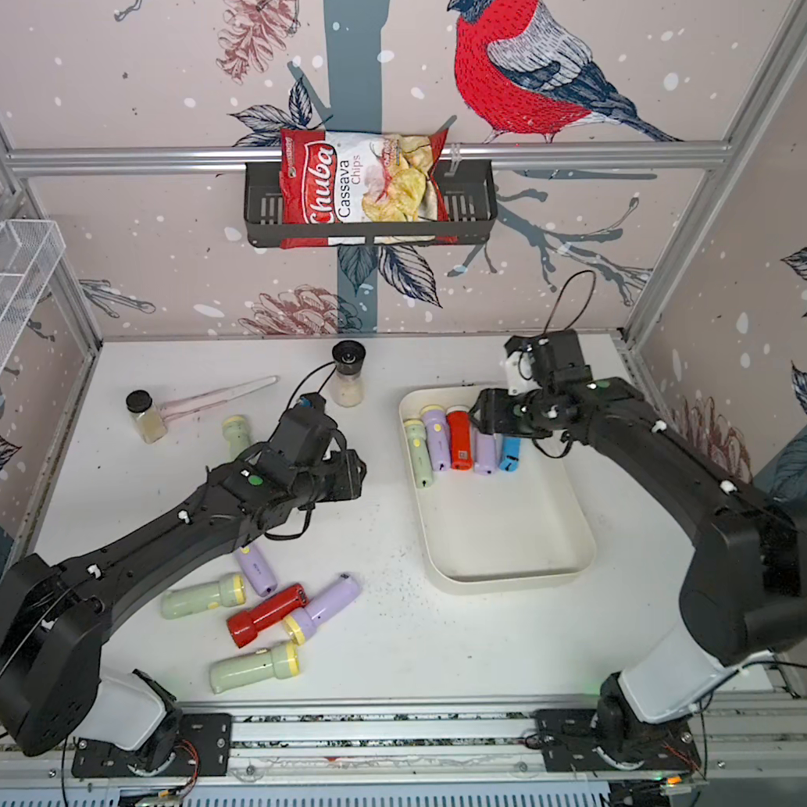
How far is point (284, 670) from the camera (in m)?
0.78
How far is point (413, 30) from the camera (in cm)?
84.3
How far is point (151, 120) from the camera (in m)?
0.92
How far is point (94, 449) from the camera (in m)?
1.05
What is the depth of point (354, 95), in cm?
91.2
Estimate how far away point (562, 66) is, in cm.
87.2
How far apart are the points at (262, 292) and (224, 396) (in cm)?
23.7
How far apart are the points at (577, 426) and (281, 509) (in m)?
0.35
